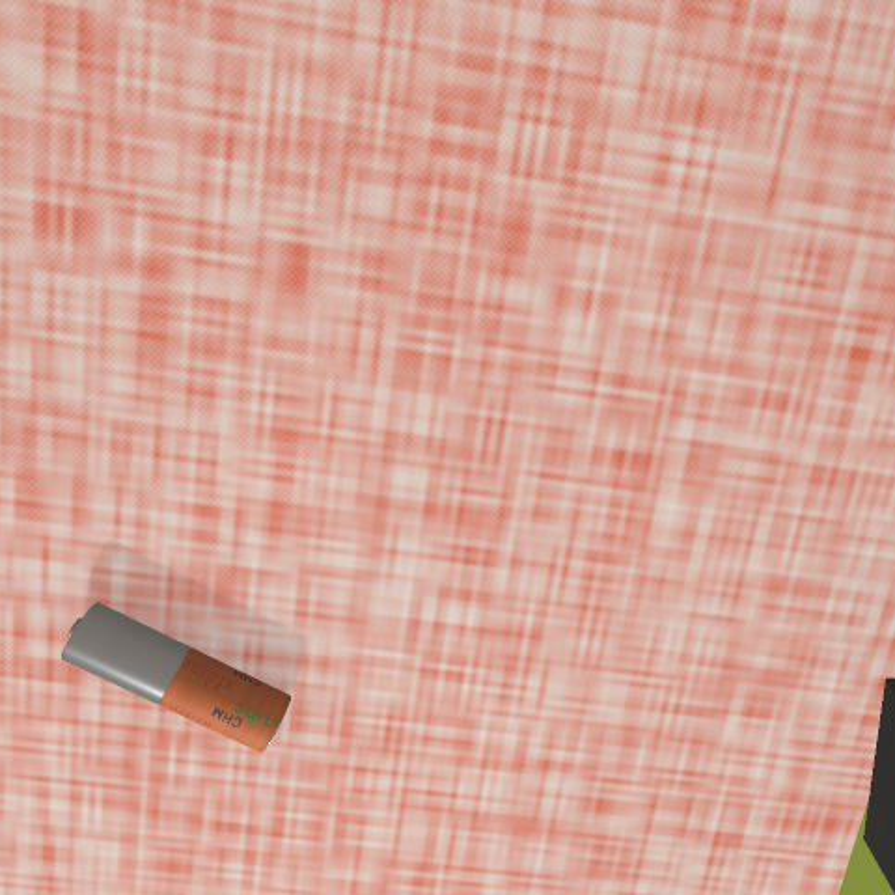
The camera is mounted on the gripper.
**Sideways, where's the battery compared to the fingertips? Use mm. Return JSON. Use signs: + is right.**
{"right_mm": -63}

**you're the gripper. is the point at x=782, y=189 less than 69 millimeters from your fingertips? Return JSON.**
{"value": false}

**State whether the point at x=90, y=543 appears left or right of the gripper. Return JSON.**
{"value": "left"}

